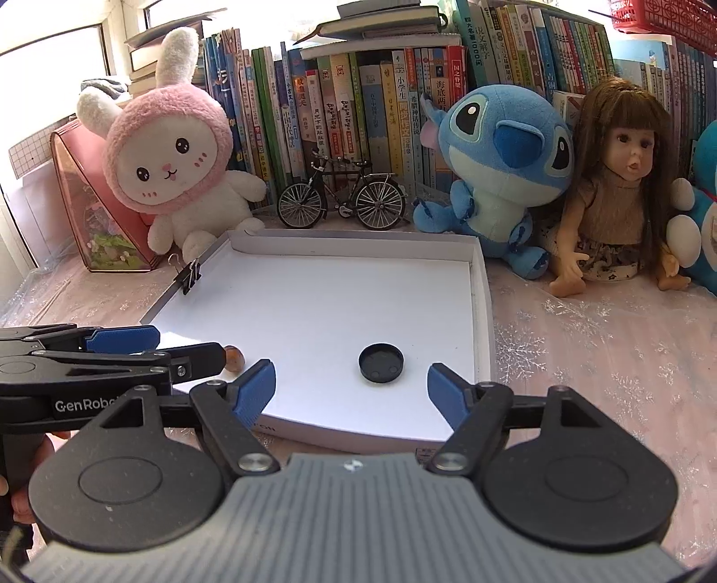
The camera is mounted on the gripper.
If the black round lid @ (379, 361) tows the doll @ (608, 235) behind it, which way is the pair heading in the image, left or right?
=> left
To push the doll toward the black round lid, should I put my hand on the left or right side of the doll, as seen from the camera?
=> right
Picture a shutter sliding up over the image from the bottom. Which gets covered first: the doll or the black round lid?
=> the black round lid
